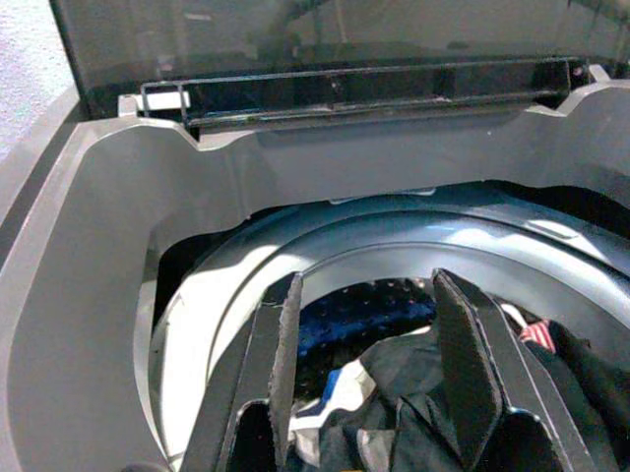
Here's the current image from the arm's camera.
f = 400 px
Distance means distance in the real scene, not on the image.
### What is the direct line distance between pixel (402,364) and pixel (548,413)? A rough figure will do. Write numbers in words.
twelve inches

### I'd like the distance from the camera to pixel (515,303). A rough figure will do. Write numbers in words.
eighteen inches

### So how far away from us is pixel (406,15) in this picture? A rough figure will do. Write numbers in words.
eleven inches

